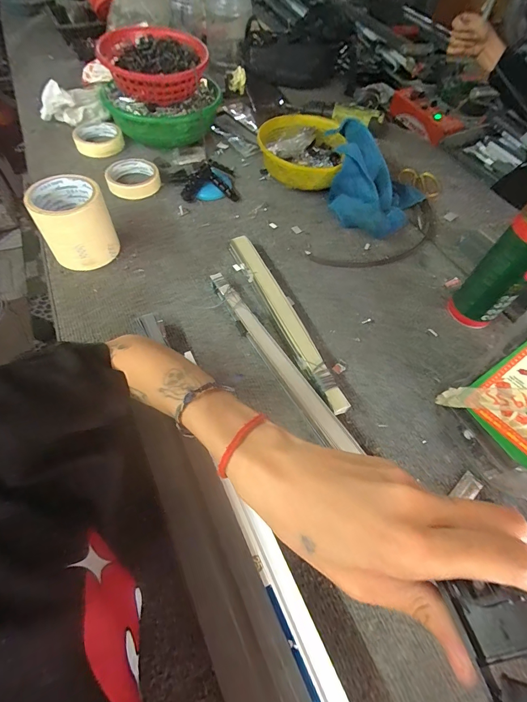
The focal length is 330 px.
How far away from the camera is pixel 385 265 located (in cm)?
55.7

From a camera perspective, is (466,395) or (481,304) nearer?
(466,395)

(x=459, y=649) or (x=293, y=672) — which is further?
(x=293, y=672)

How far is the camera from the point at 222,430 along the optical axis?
0.223 meters

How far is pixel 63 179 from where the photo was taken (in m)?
0.453

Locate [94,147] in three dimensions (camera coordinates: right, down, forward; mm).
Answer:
(-321, -388, 636)

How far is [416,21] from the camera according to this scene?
1803 mm

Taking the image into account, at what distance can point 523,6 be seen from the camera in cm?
132.0

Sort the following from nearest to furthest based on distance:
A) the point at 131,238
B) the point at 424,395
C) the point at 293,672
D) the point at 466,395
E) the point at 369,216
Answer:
the point at 293,672 → the point at 466,395 → the point at 424,395 → the point at 131,238 → the point at 369,216

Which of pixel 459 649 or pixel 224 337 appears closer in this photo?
pixel 459 649

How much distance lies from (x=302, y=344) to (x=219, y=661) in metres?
0.316

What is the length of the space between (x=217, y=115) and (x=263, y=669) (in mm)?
944

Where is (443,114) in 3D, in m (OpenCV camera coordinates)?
(0.839, -1.102, 1.553)

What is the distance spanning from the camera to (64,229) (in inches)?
17.28

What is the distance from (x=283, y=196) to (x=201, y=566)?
24.15 inches

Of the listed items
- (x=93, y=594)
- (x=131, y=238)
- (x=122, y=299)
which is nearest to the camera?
(x=93, y=594)

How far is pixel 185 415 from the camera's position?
0.235 metres

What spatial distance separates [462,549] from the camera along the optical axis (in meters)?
0.127

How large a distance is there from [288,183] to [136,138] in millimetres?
326

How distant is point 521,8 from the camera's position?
1.325m

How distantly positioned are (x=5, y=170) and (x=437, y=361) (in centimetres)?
209.7

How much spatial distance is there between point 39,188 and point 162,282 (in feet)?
0.639

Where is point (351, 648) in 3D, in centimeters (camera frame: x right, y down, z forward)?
(7.5, 25.4, 28.5)
